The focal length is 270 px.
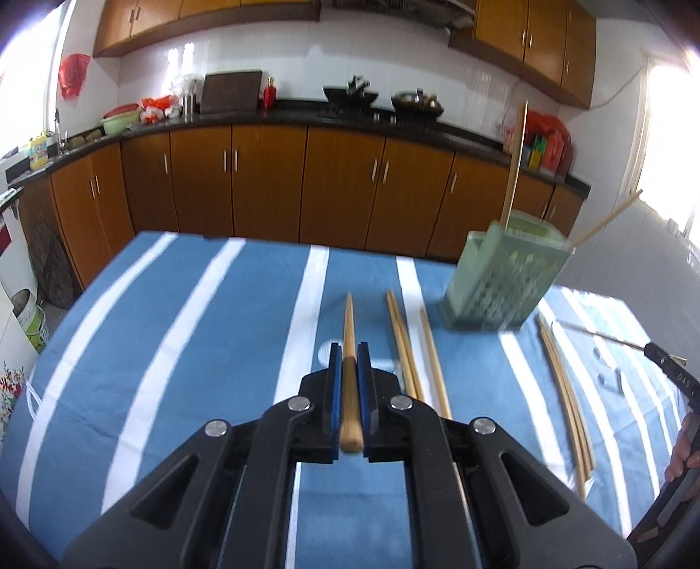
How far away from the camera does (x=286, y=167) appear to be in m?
1.233

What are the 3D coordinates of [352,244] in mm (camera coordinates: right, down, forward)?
(19, -239, 1546)

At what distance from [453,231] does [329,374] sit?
160.1 cm

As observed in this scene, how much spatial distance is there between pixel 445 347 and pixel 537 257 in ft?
0.490

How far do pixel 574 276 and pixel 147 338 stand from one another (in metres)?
2.282

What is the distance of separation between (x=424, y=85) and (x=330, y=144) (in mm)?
944

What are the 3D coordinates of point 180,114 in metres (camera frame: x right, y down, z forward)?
(-1.184, -1.202, 1.323)

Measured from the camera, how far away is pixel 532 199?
4.475 feet

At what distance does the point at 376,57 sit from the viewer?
4.227ft

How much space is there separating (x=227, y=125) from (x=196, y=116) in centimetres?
43.1

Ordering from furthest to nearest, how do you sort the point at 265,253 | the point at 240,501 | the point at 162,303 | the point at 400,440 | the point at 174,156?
the point at 174,156, the point at 265,253, the point at 162,303, the point at 400,440, the point at 240,501

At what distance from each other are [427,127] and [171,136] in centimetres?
148.1

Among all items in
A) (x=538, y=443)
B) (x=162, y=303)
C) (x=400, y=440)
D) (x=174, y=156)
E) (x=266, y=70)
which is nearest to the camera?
(x=400, y=440)

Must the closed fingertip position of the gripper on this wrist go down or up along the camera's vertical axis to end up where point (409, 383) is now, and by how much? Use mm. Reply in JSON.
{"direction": "down", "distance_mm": 59}

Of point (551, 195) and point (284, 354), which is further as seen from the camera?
point (551, 195)

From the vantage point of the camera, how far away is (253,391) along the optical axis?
0.214 meters

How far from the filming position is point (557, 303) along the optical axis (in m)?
0.405

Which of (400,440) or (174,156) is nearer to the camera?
(400,440)

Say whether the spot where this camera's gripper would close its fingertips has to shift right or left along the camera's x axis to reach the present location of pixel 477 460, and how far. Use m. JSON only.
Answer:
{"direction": "right", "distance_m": 0.032}

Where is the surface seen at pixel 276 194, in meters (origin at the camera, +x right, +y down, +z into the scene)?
(-0.379, -0.480, 1.318)

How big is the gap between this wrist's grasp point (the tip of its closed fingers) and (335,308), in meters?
0.184

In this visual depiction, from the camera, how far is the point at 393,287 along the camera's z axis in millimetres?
363

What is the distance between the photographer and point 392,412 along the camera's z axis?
0.229 ft

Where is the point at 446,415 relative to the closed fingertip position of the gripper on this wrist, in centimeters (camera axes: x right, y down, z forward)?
(9.0, 8.5, 8.6)

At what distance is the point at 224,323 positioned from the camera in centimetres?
26.7

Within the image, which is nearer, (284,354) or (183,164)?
(284,354)

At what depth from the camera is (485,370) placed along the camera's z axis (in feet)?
0.876
